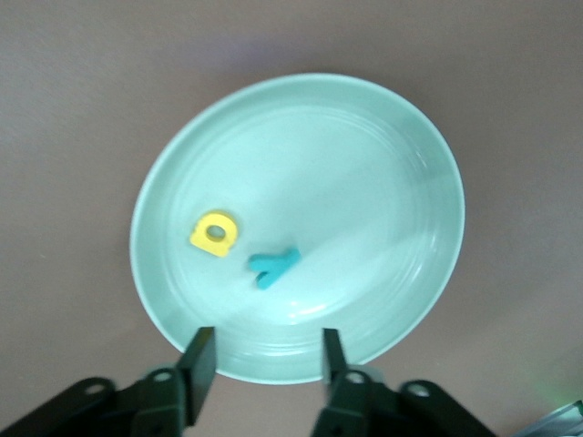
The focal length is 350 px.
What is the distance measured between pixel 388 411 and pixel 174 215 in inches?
5.74

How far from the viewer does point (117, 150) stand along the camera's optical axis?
18.9cm

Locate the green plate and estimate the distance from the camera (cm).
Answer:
(364, 137), 20.2 cm

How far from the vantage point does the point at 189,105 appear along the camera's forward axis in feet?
0.615

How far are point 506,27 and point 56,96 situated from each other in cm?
24.8

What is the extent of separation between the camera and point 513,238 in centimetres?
26.3

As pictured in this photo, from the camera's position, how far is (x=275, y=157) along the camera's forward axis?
0.200 metres

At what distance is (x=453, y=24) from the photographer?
0.196 metres

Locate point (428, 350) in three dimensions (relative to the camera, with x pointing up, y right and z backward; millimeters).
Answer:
(-109, 113, -293)

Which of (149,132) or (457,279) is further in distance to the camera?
(457,279)

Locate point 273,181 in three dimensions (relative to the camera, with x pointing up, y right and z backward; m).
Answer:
(0.022, -0.012, -0.206)

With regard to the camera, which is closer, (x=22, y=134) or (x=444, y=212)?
(x=22, y=134)

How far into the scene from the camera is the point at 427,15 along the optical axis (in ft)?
0.631

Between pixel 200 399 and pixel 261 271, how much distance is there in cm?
10.0

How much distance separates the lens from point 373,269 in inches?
9.63

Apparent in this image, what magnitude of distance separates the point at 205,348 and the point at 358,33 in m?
0.175

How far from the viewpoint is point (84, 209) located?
0.198m

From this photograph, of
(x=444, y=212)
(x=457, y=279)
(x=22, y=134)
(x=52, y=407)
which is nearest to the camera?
(x=52, y=407)
